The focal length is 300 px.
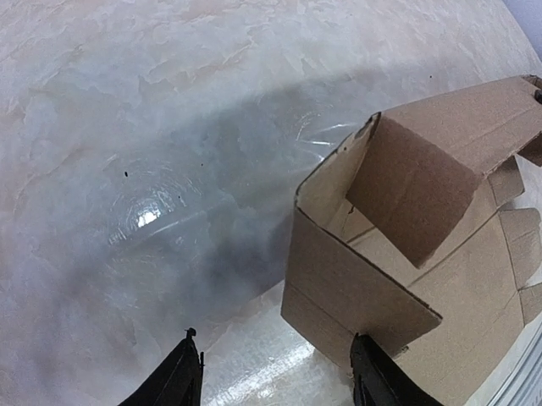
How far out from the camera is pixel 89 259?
0.457 ft

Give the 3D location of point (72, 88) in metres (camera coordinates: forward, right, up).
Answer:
(0.149, -0.125, 0.072)

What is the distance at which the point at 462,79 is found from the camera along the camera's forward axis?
24.6 cm

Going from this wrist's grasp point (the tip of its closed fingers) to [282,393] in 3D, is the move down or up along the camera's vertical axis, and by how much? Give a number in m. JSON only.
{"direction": "down", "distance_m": 0.063}

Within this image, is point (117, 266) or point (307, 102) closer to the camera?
point (117, 266)

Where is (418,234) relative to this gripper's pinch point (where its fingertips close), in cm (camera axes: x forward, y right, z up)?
(0.6, 5.3, 3.9)

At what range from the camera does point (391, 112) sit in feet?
0.349

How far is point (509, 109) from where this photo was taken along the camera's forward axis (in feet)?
0.377

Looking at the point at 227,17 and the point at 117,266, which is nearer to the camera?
the point at 117,266

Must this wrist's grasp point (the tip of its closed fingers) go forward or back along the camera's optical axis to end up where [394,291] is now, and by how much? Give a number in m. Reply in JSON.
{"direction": "back", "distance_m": 0.019}

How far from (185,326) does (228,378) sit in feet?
0.130

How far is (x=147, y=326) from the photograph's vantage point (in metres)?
0.142

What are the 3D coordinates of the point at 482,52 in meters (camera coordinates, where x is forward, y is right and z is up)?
(0.274, 0.261, 0.188)

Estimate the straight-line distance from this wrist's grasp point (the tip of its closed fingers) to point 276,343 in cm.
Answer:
7.1

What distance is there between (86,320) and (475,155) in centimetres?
19.4

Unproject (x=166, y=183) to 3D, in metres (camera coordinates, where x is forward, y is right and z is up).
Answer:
(0.157, -0.058, 0.011)

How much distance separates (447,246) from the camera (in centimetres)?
20.3

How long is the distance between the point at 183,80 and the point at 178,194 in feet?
0.236

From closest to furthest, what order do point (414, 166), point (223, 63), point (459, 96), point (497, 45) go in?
point (414, 166) < point (459, 96) < point (223, 63) < point (497, 45)

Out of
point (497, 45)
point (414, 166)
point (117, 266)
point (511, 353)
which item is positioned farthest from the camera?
point (497, 45)

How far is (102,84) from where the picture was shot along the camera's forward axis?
15.5 centimetres

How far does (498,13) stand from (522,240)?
399 mm

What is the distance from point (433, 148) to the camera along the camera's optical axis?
9.0 cm

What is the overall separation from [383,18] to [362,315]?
0.261 meters

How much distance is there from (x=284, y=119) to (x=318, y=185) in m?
0.097

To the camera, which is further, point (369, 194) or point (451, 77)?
point (451, 77)

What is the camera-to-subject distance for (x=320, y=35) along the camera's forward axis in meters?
0.202
